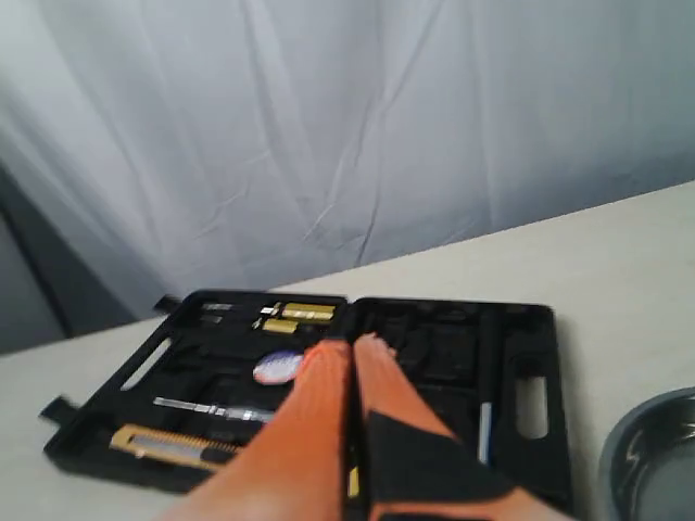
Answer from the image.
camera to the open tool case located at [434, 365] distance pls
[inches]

The z-distance from the camera to the open tool case located at [434, 365] is 20.2in.

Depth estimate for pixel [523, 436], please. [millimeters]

The estimated depth of pixel [523, 436] from the camera is 417mm.

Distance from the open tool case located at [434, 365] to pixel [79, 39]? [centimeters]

As the crow flies, pixel [79, 39] to the open tool case located at [434, 365] is 52.3cm.

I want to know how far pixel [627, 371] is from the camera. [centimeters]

Relative to the camera, pixel [627, 371] sits at a depth of 50.4cm.

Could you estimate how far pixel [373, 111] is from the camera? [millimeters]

Measured from the camera, pixel [373, 111] is 732mm away.

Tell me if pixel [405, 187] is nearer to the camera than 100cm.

Yes.

